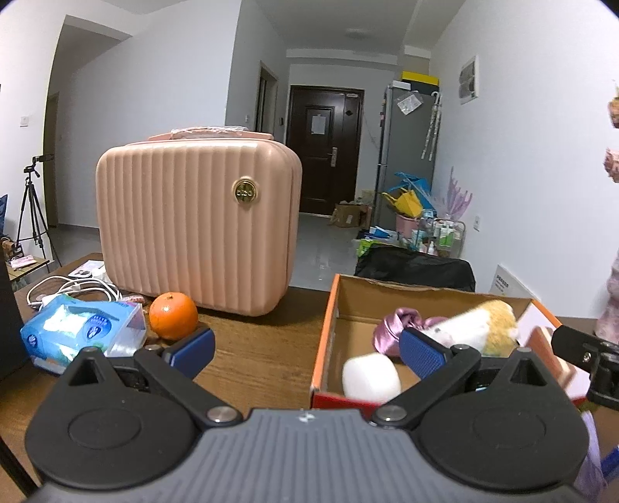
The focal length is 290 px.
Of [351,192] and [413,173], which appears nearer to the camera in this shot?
[413,173]

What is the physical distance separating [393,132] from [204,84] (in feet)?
6.124

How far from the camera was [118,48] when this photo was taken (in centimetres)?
210.7

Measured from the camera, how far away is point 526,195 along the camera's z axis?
3.382ft

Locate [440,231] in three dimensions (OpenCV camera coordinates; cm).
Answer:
(87.2, -17.9, 176.9)

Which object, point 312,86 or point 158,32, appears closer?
point 158,32

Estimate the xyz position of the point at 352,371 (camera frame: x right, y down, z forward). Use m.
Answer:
(0.038, 0.096, 0.233)

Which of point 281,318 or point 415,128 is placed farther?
point 415,128

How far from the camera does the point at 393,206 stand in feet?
8.437

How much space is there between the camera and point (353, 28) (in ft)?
8.918

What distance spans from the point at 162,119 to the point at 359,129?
2.971 m

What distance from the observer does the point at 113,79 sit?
2.236m

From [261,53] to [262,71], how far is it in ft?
0.890

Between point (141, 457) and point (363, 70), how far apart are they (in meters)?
4.893

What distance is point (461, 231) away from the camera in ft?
5.808

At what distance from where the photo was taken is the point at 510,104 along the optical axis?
1104mm

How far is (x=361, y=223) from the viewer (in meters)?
4.074

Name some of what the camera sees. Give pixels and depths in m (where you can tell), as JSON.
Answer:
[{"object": "alpaca", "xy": [476, 323], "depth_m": 0.265}, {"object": "scrunchie", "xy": [394, 329]}, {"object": "pink ribbed case", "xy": [197, 224], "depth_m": 0.342}, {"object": "white soft block", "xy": [371, 377], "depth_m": 0.224}, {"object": "tissue pack", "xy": [81, 329], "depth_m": 0.227}, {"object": "box", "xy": [331, 310], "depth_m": 0.296}]
